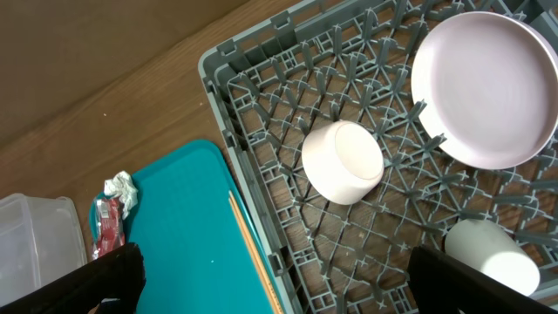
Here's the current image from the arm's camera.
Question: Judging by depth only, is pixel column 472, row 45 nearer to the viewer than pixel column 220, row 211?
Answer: yes

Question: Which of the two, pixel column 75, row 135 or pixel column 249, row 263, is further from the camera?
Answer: Pixel column 75, row 135, it's more distant.

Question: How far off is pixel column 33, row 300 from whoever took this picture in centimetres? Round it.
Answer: It's roughly 6 cm from the lens.

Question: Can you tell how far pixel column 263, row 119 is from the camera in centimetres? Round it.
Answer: Close to 50 cm.

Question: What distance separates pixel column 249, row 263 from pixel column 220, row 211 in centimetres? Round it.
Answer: I'd say 10 cm.

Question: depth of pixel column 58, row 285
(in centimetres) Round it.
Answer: It's 6 cm away.

